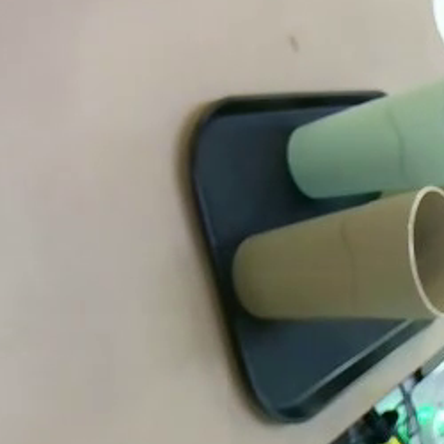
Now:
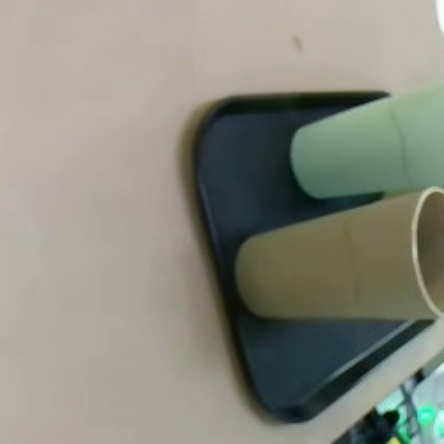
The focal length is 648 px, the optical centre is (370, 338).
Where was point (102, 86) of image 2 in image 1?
[98, 88]
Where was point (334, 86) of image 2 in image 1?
[331, 86]
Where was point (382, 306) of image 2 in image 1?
[380, 306]
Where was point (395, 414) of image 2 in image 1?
[394, 414]
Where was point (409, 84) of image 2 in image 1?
[406, 83]
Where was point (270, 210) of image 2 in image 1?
[268, 210]
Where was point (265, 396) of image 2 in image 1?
[263, 397]
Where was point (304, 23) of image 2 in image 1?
[300, 24]
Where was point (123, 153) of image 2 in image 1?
[119, 155]
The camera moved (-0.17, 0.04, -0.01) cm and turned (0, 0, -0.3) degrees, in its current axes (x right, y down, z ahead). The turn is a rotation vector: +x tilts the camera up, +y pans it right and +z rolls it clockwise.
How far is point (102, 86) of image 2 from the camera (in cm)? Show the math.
In image 1: (98, 88)
Lens distortion: too large to triangulate
Depth ≈ 37.5 cm
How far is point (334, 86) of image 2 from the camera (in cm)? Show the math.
In image 1: (331, 86)
Lens distortion: too large to triangulate
Depth ≈ 60.2 cm
